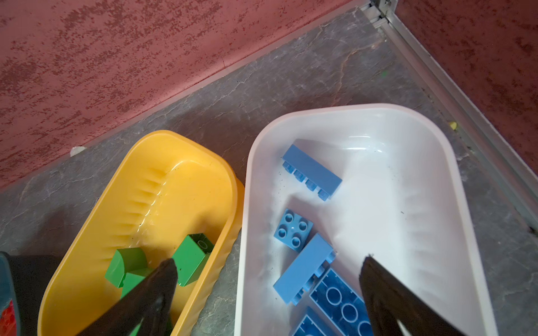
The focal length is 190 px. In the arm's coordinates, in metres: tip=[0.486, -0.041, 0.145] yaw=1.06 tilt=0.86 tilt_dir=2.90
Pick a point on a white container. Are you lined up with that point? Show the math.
White container: at (393, 189)
Spot straight below the gripper: (293, 255)
Gap right in the picture ≈ 0.103 m
Gap up in the picture ≈ 0.059 m
Picture right, in the arm's axes = (cos(yaw), sin(yaw)) = (cos(1.06), sin(1.06)) = (0.489, 0.872)
Picture up, in the arm's axes = (-sin(yaw), cos(yaw)) = (-0.872, 0.489)
Move = gap right * picture right + gap up * picture up = 0.103 * (0.489, 0.872) + 0.059 * (-0.872, 0.489) = (-0.001, 0.119) m
Goal = tip + move = (0.486, -0.041) + (-0.001, 0.119) = (0.485, 0.078) m
Length of the move = sqrt((-0.001)^2 + 0.119^2) = 0.119 m
Lined up (within 0.02 m)? 0.119 >= 0.02, so no
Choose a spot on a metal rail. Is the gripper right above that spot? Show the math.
Metal rail: at (466, 116)
Spot straight below the gripper: (293, 255)
Gap right in the picture ≈ 0.218 m
Gap up in the picture ≈ 0.150 m
Picture right, in the arm's axes = (cos(yaw), sin(yaw)) = (cos(1.06), sin(1.06)) = (0.489, 0.872)
Picture up, in the arm's axes = (-sin(yaw), cos(yaw)) = (-0.872, 0.489)
Move = gap right * picture right + gap up * picture up = 0.218 * (0.489, 0.872) + 0.150 * (-0.872, 0.489) = (-0.024, 0.263) m
Goal = tip + move = (0.486, -0.041) + (-0.024, 0.263) = (0.462, 0.222) m
Length of the move = sqrt((-0.024)^2 + 0.263^2) = 0.264 m
Lined up (within 0.02 m)? 0.264 >= 0.02, so no
